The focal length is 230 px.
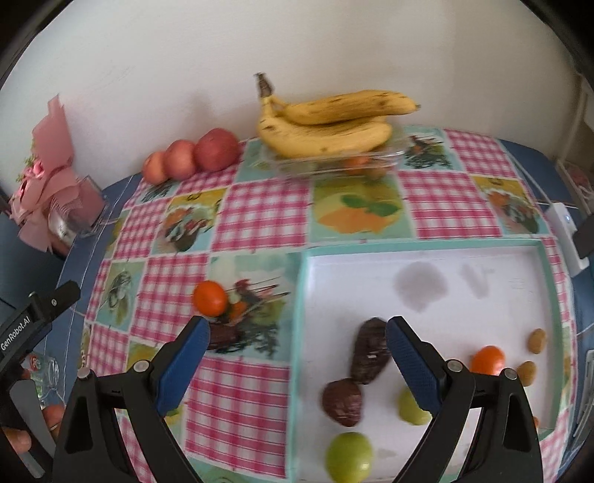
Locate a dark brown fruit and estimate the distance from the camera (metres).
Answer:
(222, 333), 0.210 metres

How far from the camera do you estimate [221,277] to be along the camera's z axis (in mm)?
261

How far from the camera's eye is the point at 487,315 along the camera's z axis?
0.543ft

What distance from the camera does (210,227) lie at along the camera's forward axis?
0.985ft

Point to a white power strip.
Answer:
[568,238]

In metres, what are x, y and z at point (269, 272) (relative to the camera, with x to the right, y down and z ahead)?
(-0.029, 0.020, 0.250)

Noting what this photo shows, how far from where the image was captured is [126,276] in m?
0.304

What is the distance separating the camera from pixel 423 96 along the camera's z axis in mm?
278

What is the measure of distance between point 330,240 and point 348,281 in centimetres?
5.2

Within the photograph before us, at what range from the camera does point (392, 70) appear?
0.254 metres

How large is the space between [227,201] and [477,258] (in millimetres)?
336

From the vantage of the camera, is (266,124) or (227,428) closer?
(227,428)

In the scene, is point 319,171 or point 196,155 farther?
point 196,155

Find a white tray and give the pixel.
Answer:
(512, 268)

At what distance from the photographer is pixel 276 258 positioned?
0.833 ft

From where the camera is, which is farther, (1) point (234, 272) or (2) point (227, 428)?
(1) point (234, 272)

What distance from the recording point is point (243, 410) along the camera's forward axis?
0.605ft

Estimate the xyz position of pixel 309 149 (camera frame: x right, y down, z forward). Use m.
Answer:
(0.016, -0.124, 0.246)

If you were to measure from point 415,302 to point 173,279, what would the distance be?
0.294 meters

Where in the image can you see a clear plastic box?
(334, 160)

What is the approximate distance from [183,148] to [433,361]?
0.443 metres
